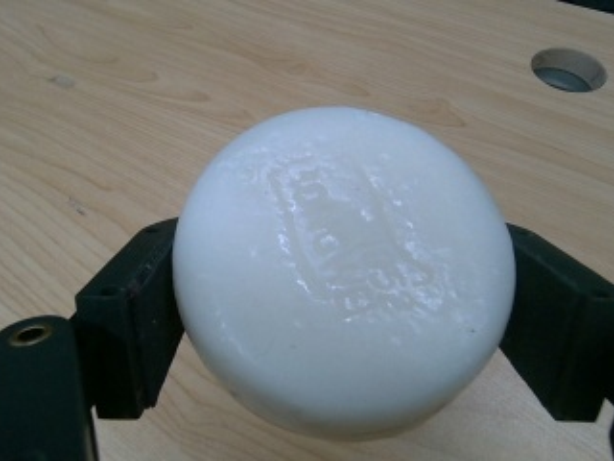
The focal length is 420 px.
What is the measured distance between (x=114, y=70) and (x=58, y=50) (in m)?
0.059

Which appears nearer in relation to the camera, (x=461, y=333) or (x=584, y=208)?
(x=461, y=333)

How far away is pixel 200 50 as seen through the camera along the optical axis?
1.057ft

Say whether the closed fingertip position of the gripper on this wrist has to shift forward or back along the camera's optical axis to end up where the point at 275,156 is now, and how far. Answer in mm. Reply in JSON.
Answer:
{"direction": "back", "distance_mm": 31}

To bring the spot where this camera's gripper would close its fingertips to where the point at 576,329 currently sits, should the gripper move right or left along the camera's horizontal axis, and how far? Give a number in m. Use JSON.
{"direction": "right", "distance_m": 0.039}

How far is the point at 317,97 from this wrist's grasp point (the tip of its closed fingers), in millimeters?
204

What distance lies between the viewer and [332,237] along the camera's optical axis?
7.4cm

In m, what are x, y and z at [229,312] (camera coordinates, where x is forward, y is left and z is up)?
(0.071, 0.013, -0.014)

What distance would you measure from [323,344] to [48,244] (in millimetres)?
220

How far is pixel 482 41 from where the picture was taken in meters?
0.320

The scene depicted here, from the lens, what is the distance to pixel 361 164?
0.262 ft

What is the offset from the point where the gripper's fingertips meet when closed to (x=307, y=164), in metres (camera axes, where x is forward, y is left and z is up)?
(-0.033, 0.006, 0.019)

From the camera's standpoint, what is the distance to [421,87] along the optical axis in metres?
0.293

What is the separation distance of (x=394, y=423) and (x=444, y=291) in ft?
0.076

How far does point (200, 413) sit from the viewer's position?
181 mm

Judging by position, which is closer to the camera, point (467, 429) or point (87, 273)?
point (467, 429)

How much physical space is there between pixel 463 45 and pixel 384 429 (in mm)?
322

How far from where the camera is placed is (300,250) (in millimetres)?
73

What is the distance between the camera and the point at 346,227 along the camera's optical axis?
75 millimetres

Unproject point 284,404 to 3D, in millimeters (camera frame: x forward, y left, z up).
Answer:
(67, 4, -28)

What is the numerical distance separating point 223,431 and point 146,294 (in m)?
0.129

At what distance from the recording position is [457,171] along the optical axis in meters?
0.082

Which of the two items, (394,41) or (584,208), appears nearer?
(584,208)

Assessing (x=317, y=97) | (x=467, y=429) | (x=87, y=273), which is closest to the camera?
(x=467, y=429)

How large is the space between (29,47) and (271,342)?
381 mm

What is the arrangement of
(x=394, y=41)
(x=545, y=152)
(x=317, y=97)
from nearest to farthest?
1. (x=545, y=152)
2. (x=317, y=97)
3. (x=394, y=41)

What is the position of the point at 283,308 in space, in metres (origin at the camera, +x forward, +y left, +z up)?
(0.070, 0.004, -0.013)
